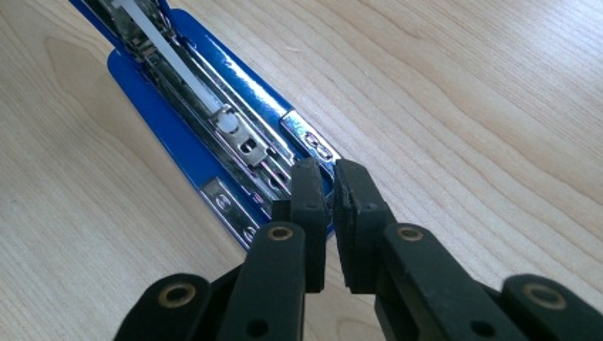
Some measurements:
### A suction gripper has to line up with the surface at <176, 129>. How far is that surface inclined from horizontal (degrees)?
Around 15°

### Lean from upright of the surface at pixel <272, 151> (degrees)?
Around 73°

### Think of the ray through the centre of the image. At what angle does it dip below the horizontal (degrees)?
Around 77°

